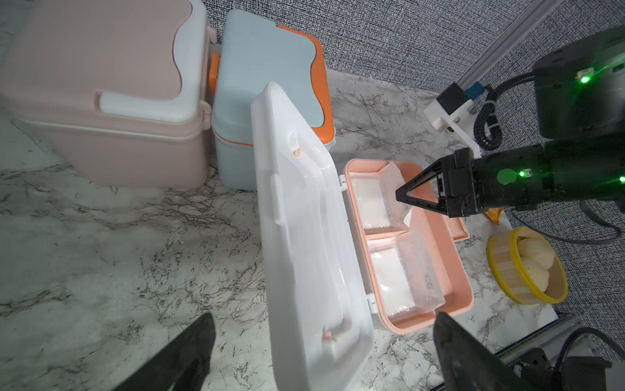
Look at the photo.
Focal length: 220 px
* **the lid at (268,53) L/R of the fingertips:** Left
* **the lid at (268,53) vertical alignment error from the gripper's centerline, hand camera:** 12.0 cm up
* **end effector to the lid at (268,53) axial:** 28.8 cm
